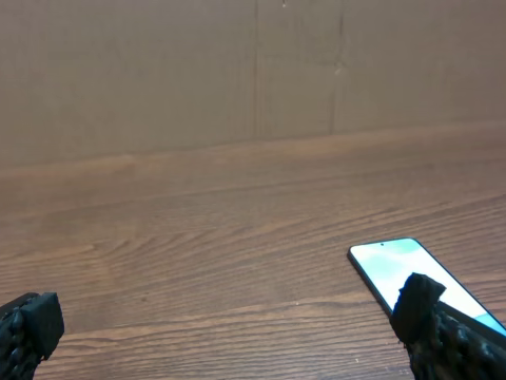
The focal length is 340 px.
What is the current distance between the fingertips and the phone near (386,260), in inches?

It's 11.6 inches.

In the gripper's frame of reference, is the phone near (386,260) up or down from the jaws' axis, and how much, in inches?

Move 5.4 inches down.

